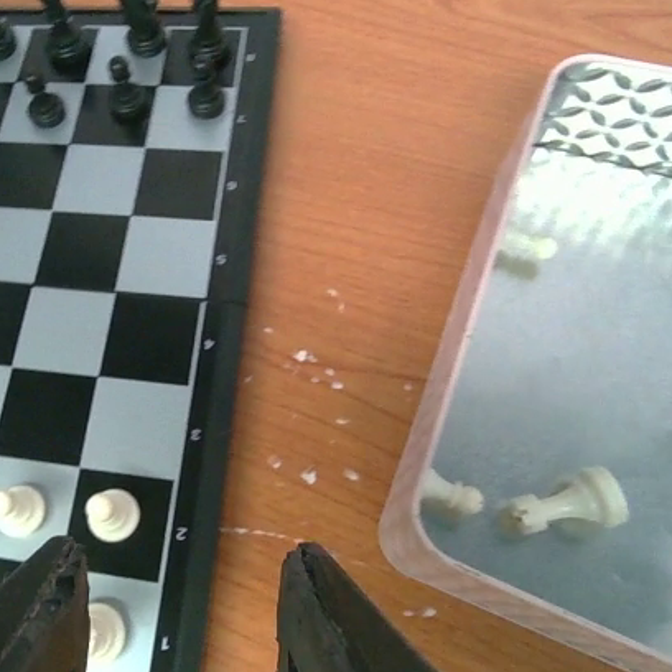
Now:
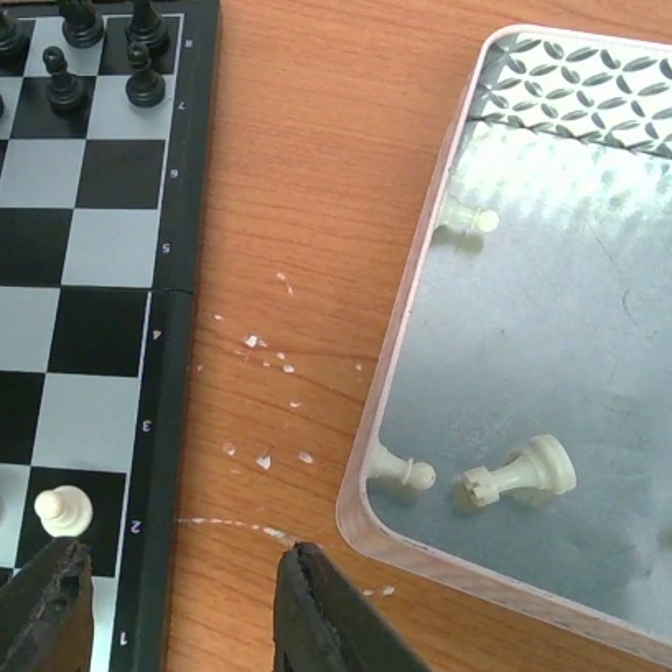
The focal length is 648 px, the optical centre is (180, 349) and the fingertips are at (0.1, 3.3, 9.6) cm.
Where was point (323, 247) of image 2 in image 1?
[376, 266]
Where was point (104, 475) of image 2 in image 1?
[152, 481]
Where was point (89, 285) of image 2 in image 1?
[144, 293]
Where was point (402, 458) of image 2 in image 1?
[450, 481]
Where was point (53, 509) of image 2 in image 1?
[104, 512]
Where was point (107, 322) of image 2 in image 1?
[160, 329]
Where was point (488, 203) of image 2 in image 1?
[544, 229]
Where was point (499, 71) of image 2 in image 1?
[564, 99]
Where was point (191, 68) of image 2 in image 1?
[253, 82]
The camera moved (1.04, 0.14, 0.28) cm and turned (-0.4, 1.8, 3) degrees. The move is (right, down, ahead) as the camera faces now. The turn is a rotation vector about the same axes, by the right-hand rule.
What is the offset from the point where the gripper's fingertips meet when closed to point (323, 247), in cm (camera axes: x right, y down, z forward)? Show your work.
Same point in image 1: (376, 266)
Lens distortion: small
With the camera's turn undone = (376, 266) rotated by (0.4, -1.8, -3) degrees = (349, 253)
Disparity in x = 349 − 323 = 26 px
Pixels from centre = 349 − 180 = 169 px
Depth = (focal length × move right − pixels from centre × move ahead) ÷ disparity = (648 × 1.04 − 169 × 0.28) ÷ 26 = (673.92 − 47.32) ÷ 26 = 626.6 ÷ 26 = 24.1 cm
Right of the camera = (x − centre x) × depth ÷ focal length = (323 − 180) × 24.1 ÷ 648 = 5.3 cm
Down from the camera = (y − centre y) × depth ÷ focal length = (247 − 349) × 24.1 ÷ 648 = -3.8 cm
From the fingertips = (right, down, depth) − fingertips = (5.3, -3.8, 24.1) − (0.1, 3.3, 9.6) = (5.2, -7.1, 14.5) cm
Would the fingertips close on that exact spot? no
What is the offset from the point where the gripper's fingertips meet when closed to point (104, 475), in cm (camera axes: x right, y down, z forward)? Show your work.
Same point in image 1: (152, 481)
Lens distortion: small
With the camera's turn undone = (152, 481) rotated by (0.4, -1.8, -3) degrees = (138, 478)
Disparity in x = 138 − 104 = 34 px
Pixels from centre = 138 − 180 = -42 px
Depth = (focal length × move right − pixels from centre × move ahead) ÷ disparity = (648 × 1.04 − (-42) × 0.28) ÷ 34 = (673.92 − (-11.76)) ÷ 34 = 685.68 ÷ 34 = 20.2 cm
Right of the camera = (x − centre x) × depth ÷ focal length = (104 − 180) × 20.2 ÷ 648 = -2.4 cm
Down from the camera = (y − centre y) × depth ÷ focal length = (475 − 349) × 20.2 ÷ 648 = 3.9 cm
From the fingertips = (right, down, depth) − fingertips = (-2.4, 3.9, 20.2) − (0.1, 3.3, 9.6) = (-2.5, 0.6, 10.6) cm
Would the fingertips close on that exact spot? no
